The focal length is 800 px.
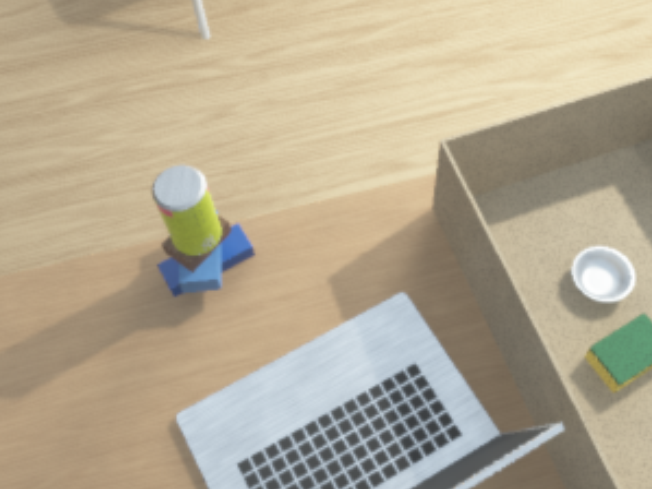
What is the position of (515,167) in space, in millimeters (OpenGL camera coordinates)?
(275, 113, -1159)

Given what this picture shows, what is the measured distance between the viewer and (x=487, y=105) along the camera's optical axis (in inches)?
92.00

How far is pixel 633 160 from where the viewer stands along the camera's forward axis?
120.8 centimetres

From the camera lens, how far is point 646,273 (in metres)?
1.12

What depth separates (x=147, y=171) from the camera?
2288 millimetres

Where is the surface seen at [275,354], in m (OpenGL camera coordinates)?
(-0.068, -0.148, -1.092)

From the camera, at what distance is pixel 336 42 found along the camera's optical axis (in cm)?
248.5

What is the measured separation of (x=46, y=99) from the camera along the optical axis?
2434 mm

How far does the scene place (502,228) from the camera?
1163 mm

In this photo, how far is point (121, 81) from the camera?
2452 millimetres

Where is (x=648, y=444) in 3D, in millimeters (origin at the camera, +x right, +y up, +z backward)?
(405, -250, -1004)

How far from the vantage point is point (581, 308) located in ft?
3.60
